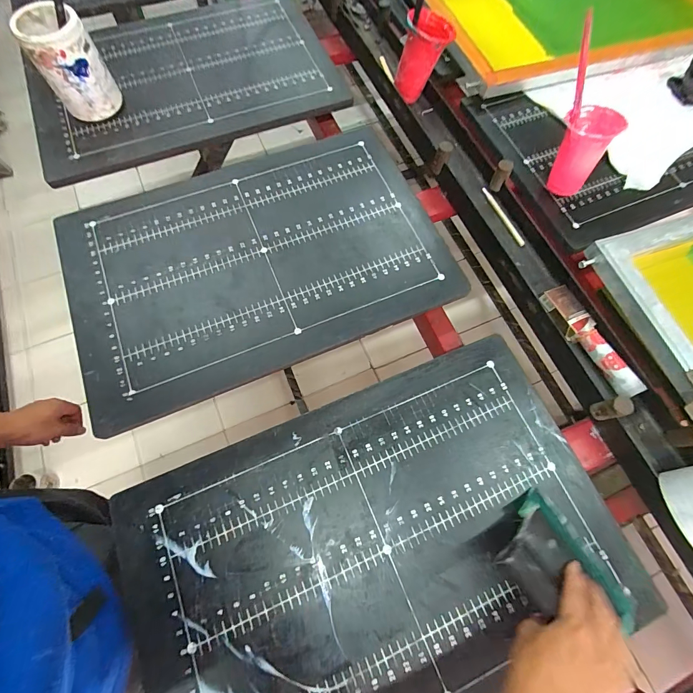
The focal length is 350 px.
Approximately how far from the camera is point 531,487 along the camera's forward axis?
47.7cm

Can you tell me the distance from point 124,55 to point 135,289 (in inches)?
25.74

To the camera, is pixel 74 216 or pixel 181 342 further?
pixel 74 216

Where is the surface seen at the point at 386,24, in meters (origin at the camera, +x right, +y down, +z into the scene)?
(0.085, -0.676, 0.744)

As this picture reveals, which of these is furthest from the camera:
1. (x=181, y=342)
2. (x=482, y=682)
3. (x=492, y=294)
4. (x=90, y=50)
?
(x=492, y=294)

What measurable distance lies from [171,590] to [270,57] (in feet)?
3.301

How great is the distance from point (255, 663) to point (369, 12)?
1188 millimetres

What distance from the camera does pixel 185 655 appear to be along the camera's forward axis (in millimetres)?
407

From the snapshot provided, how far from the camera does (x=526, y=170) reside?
68.8 cm

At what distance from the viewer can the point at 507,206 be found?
62.5 cm

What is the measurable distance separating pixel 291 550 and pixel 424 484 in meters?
0.191

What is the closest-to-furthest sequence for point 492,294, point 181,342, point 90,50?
point 181,342, point 90,50, point 492,294

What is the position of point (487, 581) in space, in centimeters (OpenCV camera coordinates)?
(17.5, 29.3, 44.1)

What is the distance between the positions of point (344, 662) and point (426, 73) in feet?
3.035

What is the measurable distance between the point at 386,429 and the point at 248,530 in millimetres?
221

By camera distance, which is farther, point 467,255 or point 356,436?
point 467,255

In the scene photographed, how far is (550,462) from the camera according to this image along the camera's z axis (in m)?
0.490

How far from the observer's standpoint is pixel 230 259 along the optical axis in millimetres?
591

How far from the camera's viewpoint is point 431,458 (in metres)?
0.486

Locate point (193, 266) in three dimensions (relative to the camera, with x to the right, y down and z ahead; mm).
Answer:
(-253, -133, 585)

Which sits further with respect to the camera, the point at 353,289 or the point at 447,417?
the point at 353,289

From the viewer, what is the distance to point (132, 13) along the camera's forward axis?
34.75 inches

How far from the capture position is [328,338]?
21.65 inches
